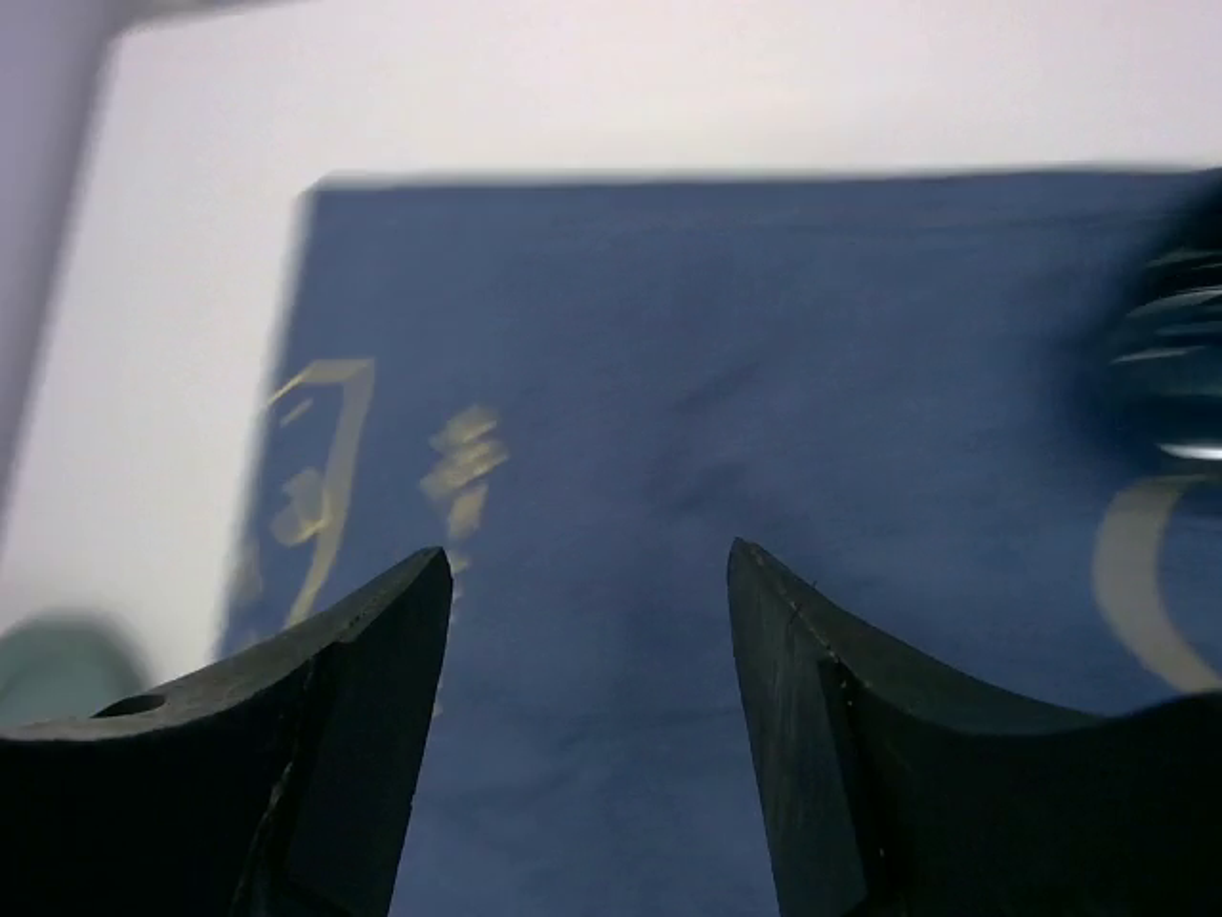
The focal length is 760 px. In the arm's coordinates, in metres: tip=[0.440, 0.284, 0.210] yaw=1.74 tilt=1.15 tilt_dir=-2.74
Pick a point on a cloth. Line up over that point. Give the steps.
Cloth: pixel (569, 386)
Spot straight below the gripper: (806, 596)
Error right in the picture ≈ -0.103 m
Error up in the picture ≈ 0.102 m
Picture right, in the arm's axes = (cos(yaw), sin(yaw)) = (cos(1.74), sin(1.74)) = (-0.168, 0.986)
Picture up, in the arm's axes = (-sin(yaw), cos(yaw)) = (-0.986, -0.168)
Move = error right * picture right + error up * picture up = -0.103 * (-0.168, 0.986) + 0.102 * (-0.986, -0.168) = (-0.083, -0.119) m
Target = tip + move = (0.440, 0.284) + (-0.083, -0.119) = (0.357, 0.165) m
Length of the move = sqrt((-0.083)^2 + (-0.119)^2) = 0.145 m
Already lined up (within 0.02 m)? 0.145 >= 0.02, so no
